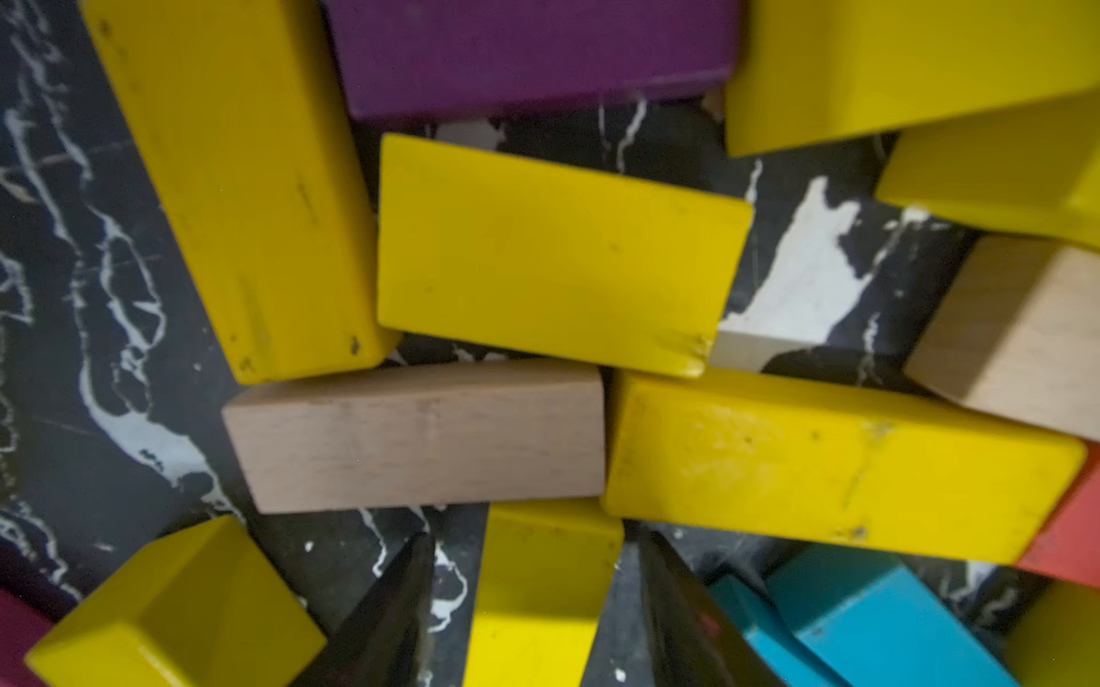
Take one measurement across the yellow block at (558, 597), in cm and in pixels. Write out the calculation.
Real size ≈ 2.8 cm
Edge pixels: (479, 586), (603, 604)
Apparent size = √((603 - 479)² + (604 - 586)²) = 125 px
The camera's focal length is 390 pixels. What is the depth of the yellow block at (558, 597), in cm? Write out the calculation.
Distance = focal length × real size / apparent size = 390 × 2.8 / 125 = 8.7 cm
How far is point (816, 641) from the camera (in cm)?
9.0
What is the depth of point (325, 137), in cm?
6.2
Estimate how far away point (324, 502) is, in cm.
8.2
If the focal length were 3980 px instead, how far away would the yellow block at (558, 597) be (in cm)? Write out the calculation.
Distance = focal length × real size / apparent size = 3980 × 2.8 / 125 = 89.2 cm
